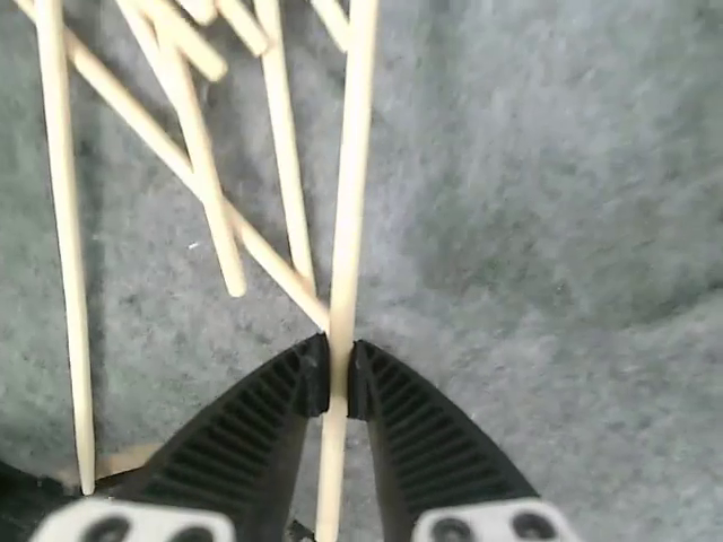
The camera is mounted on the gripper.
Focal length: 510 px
Taking 360 mm as the threshold, is the spot at [311, 113] beyond it from the camera? Yes or no?
no
Tell me how far into the scene the spot at [488, 82] sits, measured from the camera. A rough figure will do. Tell me briefly.
141 mm or so.
is the spot at [59, 320] behind the spot at [616, 482] depth-wise
Yes or no?
no
Compute the norm of the vector from the spot at [571, 169] to the spot at [616, 482]. A rough figure will do. Tell me briefly.
127 mm or so.
Can you tell if the spot at [698, 378] is closer to the camera than the spot at [571, 169]? Yes or no?
no
Distance between the spot at [59, 320] and the spot at [311, 113] please
A rough figure will do. Tell me briefly.
About 110 mm.
The spot at [698, 378] and the spot at [246, 306]: distance? A rough figure will do. Tell me briefly.
Roughly 159 mm.
Depth to the spot at [246, 306], please. A rough figure will do. Tell me briefly.
Roughly 168 mm.
